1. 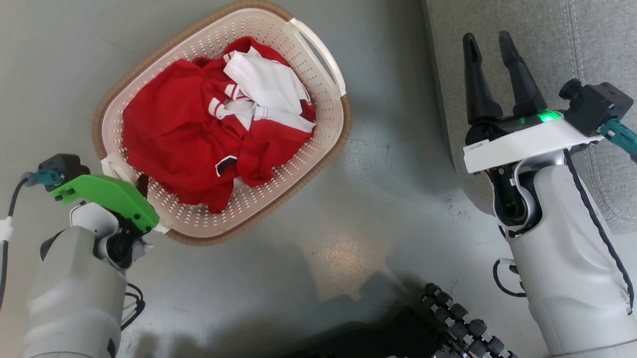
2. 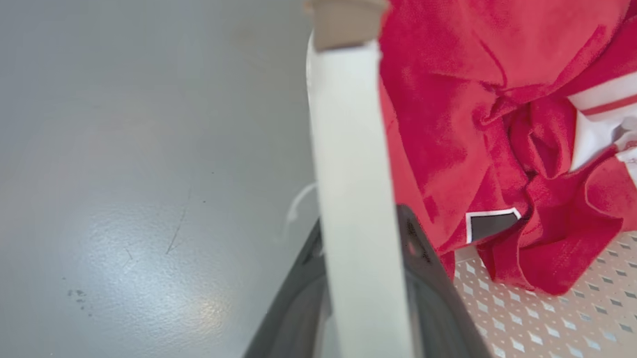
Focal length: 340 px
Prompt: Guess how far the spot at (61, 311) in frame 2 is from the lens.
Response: roughly 19.4 centimetres

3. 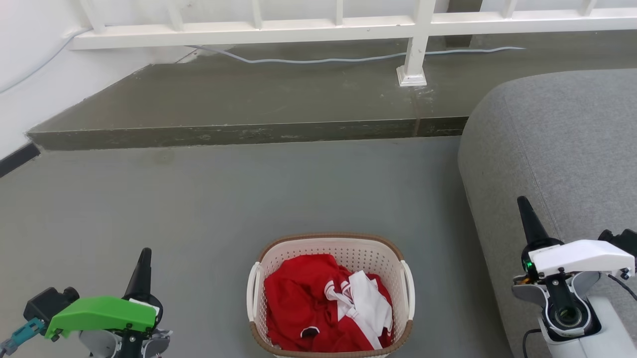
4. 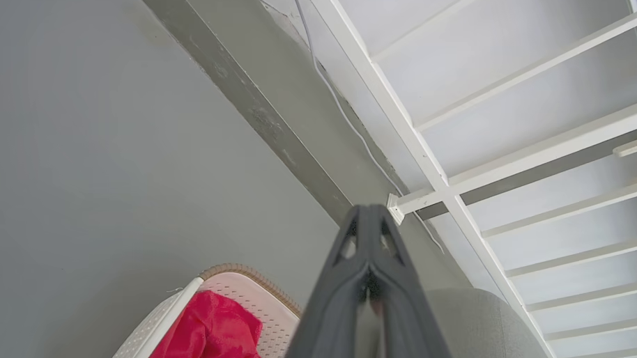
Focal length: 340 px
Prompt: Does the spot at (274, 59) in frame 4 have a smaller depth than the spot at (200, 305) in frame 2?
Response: nope

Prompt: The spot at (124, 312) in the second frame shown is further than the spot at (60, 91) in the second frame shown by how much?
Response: roughly 4.0 centimetres

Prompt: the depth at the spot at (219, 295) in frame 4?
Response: roughly 45.0 centimetres

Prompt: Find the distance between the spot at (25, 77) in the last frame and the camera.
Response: roughly 46.4 centimetres

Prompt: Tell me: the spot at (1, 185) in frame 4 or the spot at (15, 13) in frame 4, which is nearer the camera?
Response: the spot at (1, 185) in frame 4

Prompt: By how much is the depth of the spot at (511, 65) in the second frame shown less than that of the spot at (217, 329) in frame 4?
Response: 31.2 centimetres

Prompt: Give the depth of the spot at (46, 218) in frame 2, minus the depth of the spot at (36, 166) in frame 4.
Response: -25.8 centimetres

